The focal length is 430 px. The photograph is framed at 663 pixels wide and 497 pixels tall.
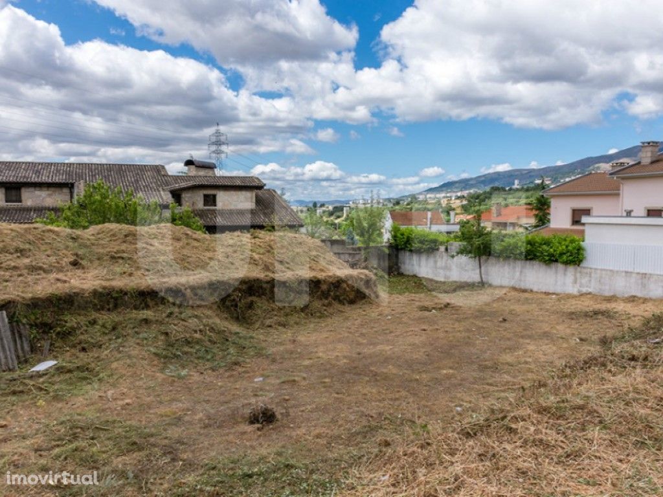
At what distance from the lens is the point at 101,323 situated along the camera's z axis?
240 inches

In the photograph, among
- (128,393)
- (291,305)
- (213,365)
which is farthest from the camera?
(291,305)

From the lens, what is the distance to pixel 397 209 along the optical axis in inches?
1280

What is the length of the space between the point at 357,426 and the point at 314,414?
496mm

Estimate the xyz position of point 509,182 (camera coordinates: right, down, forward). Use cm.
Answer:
(1961, -732, 4794)

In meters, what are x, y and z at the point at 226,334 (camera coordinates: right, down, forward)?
(-1.63, 1.34, 6.79)

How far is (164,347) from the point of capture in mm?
5910

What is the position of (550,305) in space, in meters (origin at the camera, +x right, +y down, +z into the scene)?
(5.08, 1.33, 10.11)

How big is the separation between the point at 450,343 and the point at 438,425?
3265mm

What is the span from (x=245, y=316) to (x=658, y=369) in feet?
19.6

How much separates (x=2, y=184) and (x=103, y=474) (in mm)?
21293

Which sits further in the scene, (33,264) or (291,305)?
(291,305)

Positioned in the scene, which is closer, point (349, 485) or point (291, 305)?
point (349, 485)

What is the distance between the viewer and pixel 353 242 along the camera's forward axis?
1700cm

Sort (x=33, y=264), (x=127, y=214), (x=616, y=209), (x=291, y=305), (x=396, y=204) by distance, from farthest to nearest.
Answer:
(x=396, y=204) → (x=616, y=209) → (x=127, y=214) → (x=291, y=305) → (x=33, y=264)

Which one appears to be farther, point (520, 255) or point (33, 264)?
point (520, 255)

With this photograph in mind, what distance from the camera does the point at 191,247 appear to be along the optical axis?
8969 mm

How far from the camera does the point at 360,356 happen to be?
6.22 meters

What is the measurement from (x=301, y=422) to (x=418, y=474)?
146 centimetres

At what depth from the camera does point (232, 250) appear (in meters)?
9.28

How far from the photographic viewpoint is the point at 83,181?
20531 millimetres

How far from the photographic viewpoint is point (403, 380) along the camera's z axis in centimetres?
516

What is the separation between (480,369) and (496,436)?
2488mm
